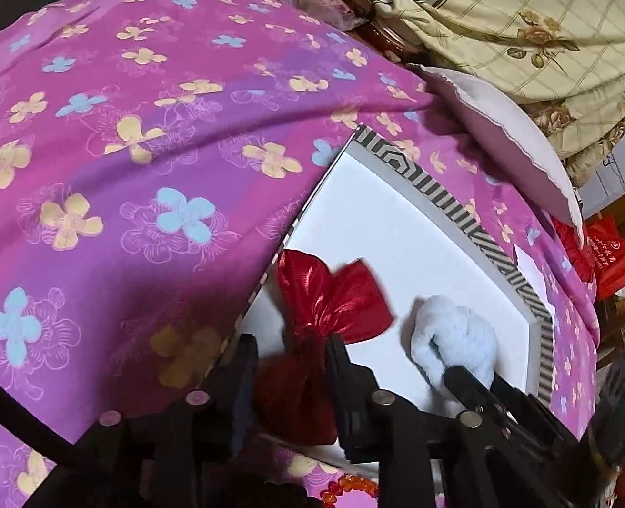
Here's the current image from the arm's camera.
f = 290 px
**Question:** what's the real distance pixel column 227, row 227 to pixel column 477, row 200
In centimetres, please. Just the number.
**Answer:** 33.7

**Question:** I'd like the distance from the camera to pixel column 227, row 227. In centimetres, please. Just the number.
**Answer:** 17.5

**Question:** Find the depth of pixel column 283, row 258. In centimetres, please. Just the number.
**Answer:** 15.0

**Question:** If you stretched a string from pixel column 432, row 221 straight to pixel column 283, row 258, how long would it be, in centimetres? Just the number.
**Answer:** 17.8

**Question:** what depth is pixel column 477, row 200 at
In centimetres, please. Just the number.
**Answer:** 35.4

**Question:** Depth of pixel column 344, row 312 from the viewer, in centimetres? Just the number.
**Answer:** 15.2

